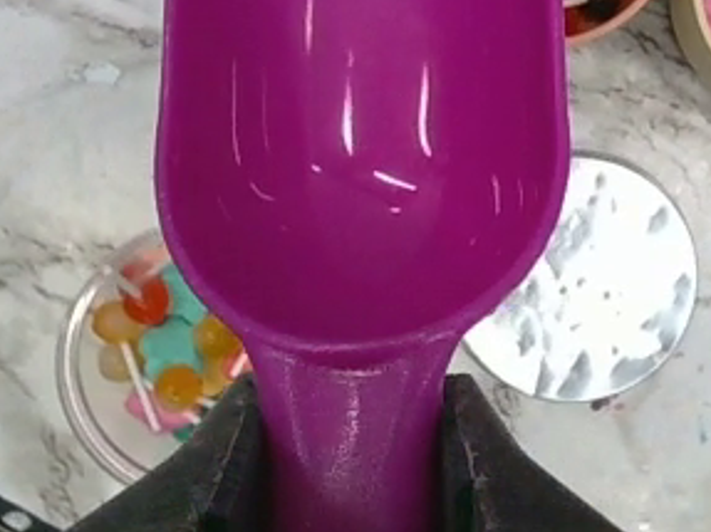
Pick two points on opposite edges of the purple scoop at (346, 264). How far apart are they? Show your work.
True size ≈ 4.7 cm
Opposite edges: (179, 264), (531, 264)
Size in the image = 531 − 179 = 352 px
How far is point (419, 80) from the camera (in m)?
0.152
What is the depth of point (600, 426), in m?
0.338
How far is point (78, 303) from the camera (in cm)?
34.0
